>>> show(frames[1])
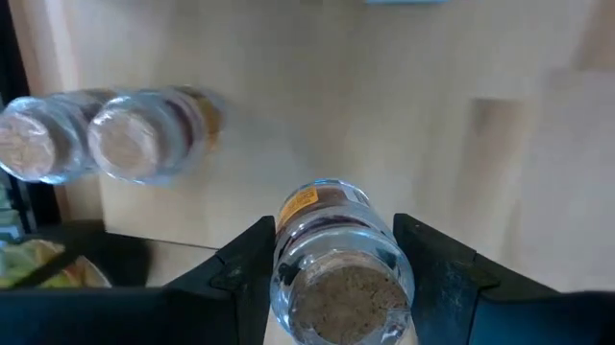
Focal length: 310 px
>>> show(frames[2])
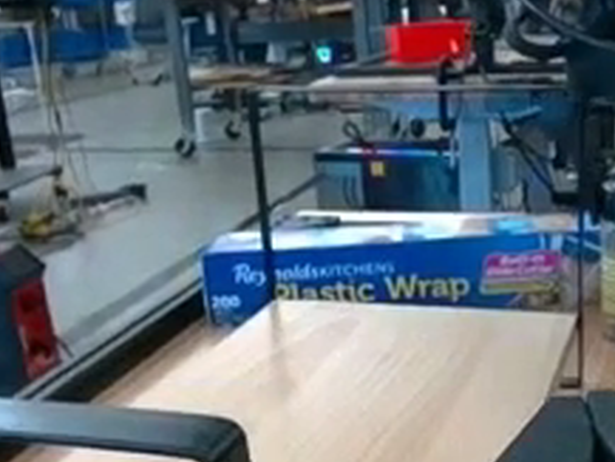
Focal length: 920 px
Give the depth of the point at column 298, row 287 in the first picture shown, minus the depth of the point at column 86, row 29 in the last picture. -434.9 cm.
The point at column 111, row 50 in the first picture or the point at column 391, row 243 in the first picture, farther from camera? The point at column 111, row 50 in the first picture.
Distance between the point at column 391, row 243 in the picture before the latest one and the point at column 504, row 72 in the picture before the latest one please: 17.2 cm.
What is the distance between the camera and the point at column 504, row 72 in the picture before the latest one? 19.4 cm.
